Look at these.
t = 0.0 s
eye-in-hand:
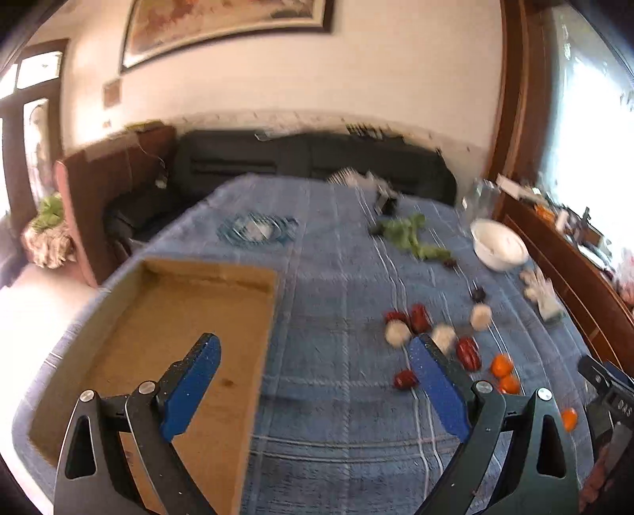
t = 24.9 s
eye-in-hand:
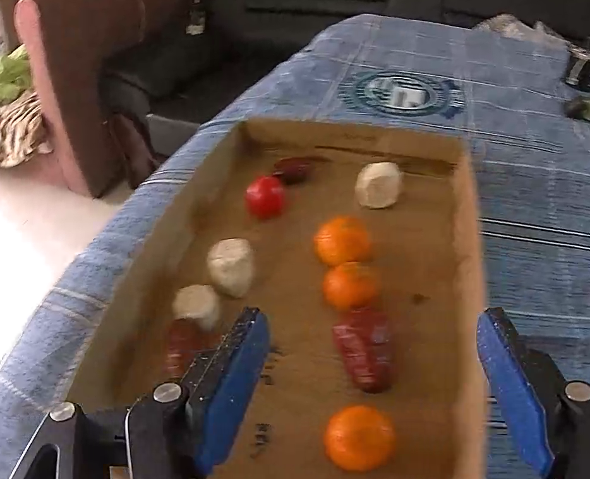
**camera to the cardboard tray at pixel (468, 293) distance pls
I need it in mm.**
219 millimetres.

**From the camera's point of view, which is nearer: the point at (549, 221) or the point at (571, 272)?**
The point at (571, 272).

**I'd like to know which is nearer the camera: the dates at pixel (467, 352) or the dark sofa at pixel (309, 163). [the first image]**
The dates.

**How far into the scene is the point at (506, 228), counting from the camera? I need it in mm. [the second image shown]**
280 millimetres.

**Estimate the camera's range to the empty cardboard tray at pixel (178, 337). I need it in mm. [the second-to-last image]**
235 millimetres.

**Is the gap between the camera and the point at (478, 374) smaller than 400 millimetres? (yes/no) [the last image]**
Yes.

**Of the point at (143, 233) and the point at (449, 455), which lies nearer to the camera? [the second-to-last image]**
The point at (449, 455).

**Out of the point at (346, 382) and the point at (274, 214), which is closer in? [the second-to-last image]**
The point at (346, 382).

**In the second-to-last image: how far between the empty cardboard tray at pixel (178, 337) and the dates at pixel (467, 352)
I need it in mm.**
335 millimetres.

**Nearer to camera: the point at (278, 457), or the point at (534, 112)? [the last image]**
The point at (278, 457).

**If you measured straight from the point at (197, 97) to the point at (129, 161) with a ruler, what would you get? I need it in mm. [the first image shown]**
709 millimetres.

